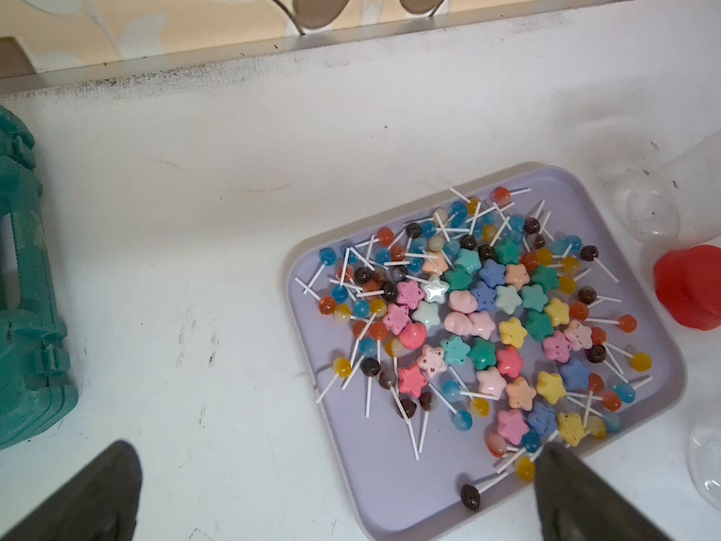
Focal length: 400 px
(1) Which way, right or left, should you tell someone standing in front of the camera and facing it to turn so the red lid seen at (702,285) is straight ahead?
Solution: Left.
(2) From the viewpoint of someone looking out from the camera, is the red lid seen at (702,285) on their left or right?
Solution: Right.
